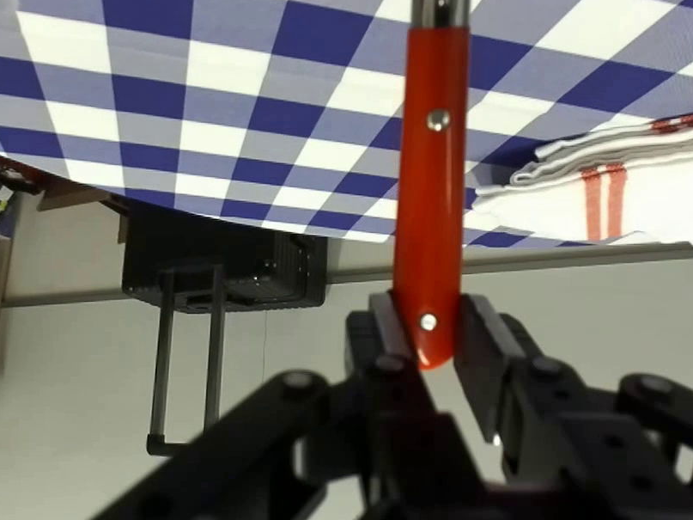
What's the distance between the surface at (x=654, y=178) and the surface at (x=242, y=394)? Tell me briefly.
Looks like 120.8 centimeters.

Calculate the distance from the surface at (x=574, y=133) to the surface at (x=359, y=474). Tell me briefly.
I'd say 31.9 centimeters.

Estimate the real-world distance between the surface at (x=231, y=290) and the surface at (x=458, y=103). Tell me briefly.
Estimated: 117.6 centimeters.

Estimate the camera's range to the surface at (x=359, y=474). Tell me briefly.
Looks like 12.3 centimeters.

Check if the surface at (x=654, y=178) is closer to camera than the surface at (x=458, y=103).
Nope

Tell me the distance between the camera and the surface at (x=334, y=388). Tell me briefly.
Its depth is about 12.5 centimeters.

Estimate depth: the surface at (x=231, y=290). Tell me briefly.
It's roughly 129.9 centimeters from the lens.

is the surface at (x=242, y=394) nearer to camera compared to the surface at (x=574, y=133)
Nope

